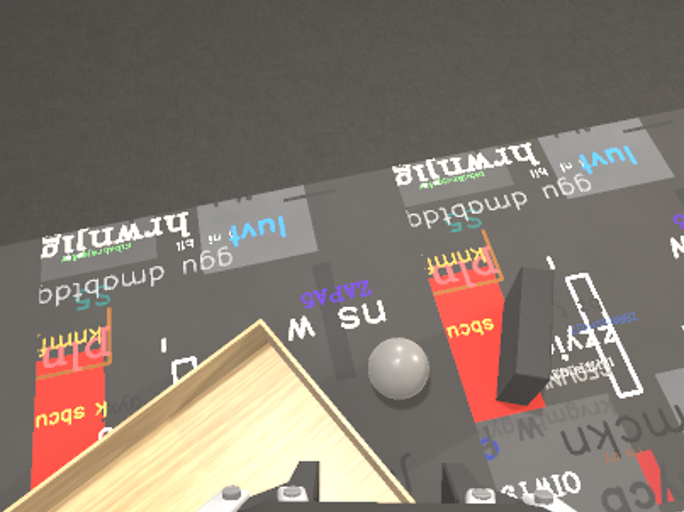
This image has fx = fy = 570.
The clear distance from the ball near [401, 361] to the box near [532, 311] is 2 inches.
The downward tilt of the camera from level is 60°.
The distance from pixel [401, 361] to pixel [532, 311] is 3 inches.
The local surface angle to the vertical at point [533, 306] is 90°.
